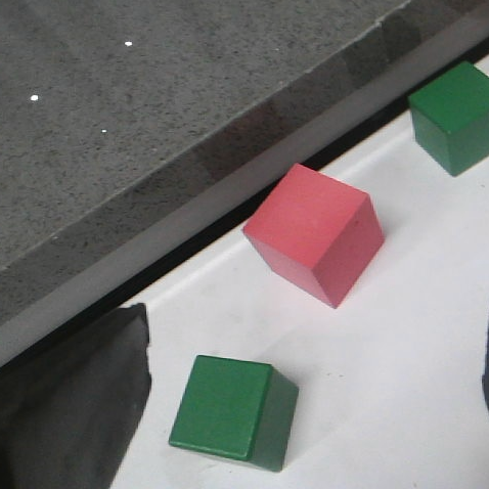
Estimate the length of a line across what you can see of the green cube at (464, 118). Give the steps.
Real size ≈ 6.4 cm
Endpoints: (437, 78), (488, 155)
Size in pixels = √((488 − 437)² + (155 − 78)²) = 92 px
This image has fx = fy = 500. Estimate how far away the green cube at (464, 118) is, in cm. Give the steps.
Distance from the camera = focal length × real size / size in pixels = 500 × 6.4 / 92 = 34.8 cm
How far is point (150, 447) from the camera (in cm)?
32.3
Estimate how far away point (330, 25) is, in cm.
34.5
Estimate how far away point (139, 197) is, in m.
0.325
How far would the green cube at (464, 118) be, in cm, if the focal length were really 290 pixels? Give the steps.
Distance from the camera = focal length × real size / size in pixels = 290 × 6.4 / 92 = 20.2 cm
